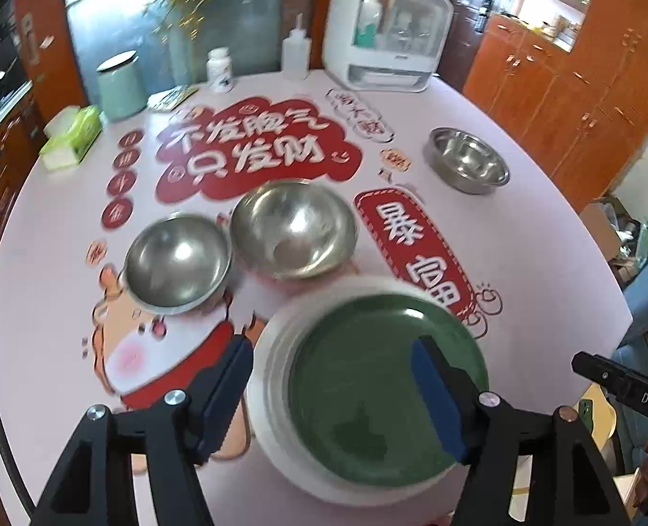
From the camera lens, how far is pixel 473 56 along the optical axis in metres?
2.007

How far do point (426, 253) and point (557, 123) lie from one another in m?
1.847

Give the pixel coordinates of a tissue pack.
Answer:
(72, 135)

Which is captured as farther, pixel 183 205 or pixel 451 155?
pixel 451 155

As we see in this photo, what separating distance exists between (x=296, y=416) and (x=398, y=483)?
100mm

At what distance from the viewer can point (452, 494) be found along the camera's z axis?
199 mm

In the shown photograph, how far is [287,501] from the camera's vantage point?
19.1cm

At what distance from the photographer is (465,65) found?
213.4 cm

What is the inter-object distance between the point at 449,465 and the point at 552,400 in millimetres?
204

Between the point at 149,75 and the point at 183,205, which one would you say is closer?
the point at 183,205

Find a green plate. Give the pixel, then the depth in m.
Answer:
(379, 396), 0.237 m

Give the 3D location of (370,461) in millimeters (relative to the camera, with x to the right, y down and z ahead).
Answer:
(38, 163, 197)

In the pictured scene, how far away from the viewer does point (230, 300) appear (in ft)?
0.953

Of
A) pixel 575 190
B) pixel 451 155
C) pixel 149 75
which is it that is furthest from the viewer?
pixel 575 190

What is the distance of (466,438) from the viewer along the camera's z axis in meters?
0.062

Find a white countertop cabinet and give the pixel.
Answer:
[388, 31]

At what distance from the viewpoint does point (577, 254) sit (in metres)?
0.399

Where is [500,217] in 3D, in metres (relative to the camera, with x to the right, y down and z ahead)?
(0.287, -0.075, 0.411)

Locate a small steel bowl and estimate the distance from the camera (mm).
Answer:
(177,272), 263 mm

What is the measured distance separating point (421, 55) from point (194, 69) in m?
0.544

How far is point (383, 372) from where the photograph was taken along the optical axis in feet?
0.820

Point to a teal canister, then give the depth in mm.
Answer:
(120, 85), 407 mm
